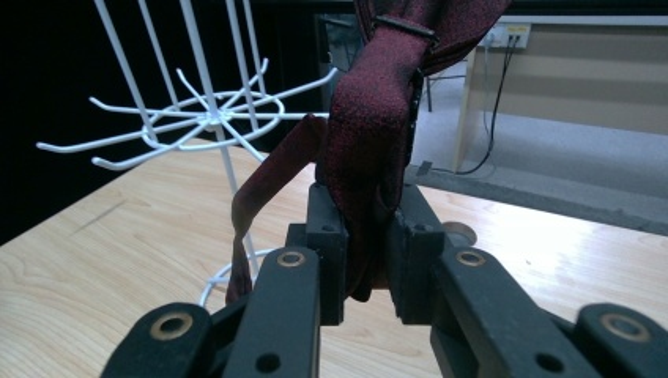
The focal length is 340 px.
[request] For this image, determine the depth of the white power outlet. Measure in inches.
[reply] 47 inches
